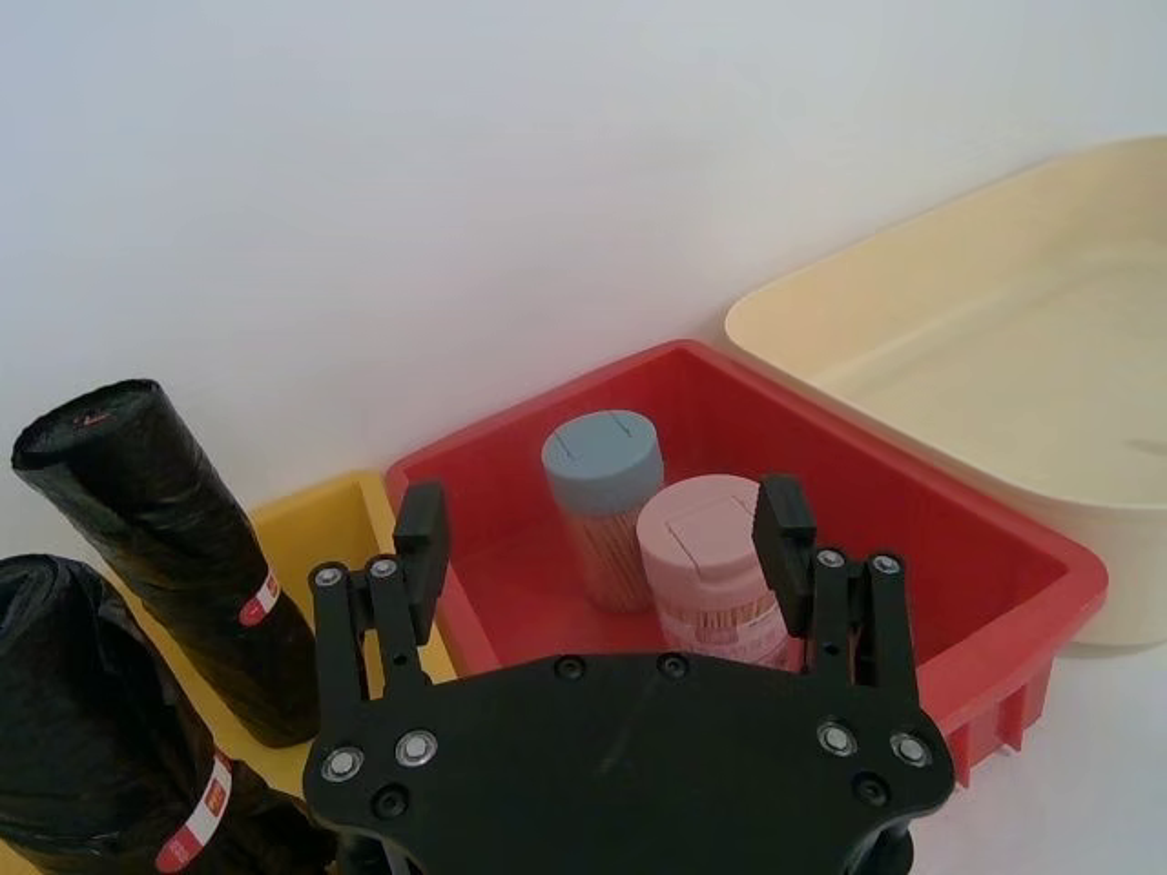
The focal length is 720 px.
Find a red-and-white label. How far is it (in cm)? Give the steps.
Pixel: (261, 602)
Edge pixels: (245, 624), (278, 581)
Span in the image = sqrt((278 - 245)^2 + (624 - 581)^2) = 54 px
Actual span ≈ 2.1 cm
Depth = focal length * actual span / span in the image = 720 * 2.1 / 54 = 28.0 cm
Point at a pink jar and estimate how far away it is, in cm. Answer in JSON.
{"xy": [695, 529], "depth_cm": 25.3}
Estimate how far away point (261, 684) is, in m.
0.291
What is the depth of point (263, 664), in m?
0.287
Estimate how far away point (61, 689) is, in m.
0.151
